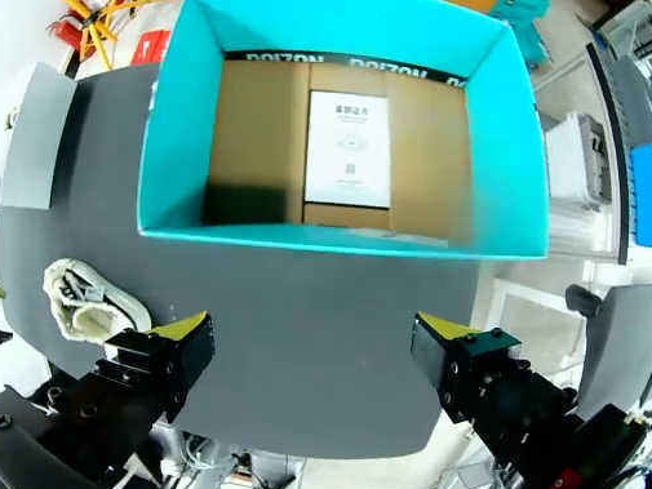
Question: What distance is the sneaker at pixel x=96, y=306 from the camera at? Report lengths in centimeters.
Answer: 31 cm

Question: Camera-to-spot at pixel x=367, y=279 range? Report lengths in centimeters.
Answer: 37 cm

Question: Quick one: depth of the spot at pixel x=344, y=137? Report lengths in centimeters.
Answer: 35 cm

Question: What's the distance from my viewpoint to the spot at pixel x=295, y=78? Report lengths in centimeters.
Answer: 34 cm

Question: I want to know how far the spot at pixel x=295, y=78 is from the sneaker at pixel x=96, y=306. Report lengths in centimeters.
Answer: 47 cm

Question: Camera distance of the spot at pixel x=202, y=423? Report lengths in centimeters.
Answer: 38 cm

